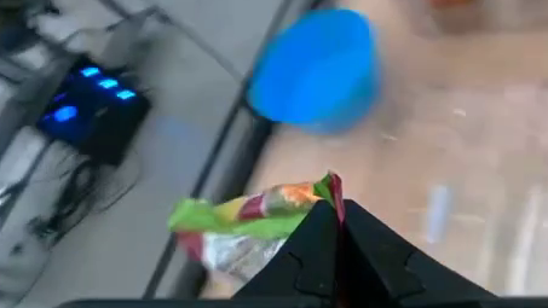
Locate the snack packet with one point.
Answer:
[323,191]

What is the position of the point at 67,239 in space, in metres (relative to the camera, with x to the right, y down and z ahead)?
(-1.068, 0.444, 2.092)

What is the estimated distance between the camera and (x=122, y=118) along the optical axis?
2.10 meters

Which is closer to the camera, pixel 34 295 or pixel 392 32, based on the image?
pixel 392 32

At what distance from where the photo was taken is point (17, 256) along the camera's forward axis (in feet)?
7.02

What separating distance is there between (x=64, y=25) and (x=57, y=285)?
5.021 feet

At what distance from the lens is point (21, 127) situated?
1959mm

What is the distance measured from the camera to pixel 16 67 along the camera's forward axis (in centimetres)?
220.3

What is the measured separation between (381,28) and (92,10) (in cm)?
268.7

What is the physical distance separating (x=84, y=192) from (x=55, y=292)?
0.50m

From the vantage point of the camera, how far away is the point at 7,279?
2.12m

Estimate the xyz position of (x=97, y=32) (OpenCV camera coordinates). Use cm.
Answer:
(-112.9, -78.7, 255.0)

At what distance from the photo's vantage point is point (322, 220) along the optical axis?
0.09 metres

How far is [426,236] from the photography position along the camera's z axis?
24.8 cm

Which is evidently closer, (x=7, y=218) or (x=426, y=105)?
(x=426, y=105)

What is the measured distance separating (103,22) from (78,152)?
42.24 inches

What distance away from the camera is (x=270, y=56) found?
0.38 m

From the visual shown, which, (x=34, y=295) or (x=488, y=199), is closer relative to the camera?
(x=488, y=199)
